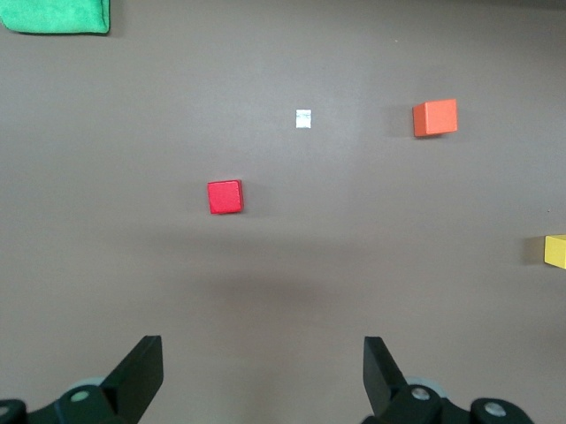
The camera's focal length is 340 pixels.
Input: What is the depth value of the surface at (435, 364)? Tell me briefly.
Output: Somewhere near 25.1in.
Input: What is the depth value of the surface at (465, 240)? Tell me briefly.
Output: Somewhere near 23.8in.
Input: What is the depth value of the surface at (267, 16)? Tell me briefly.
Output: Somewhere near 21.4in.
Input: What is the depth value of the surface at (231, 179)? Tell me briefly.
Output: Somewhere near 22.9in.
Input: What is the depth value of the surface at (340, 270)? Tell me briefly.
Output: Somewhere near 23.9in.
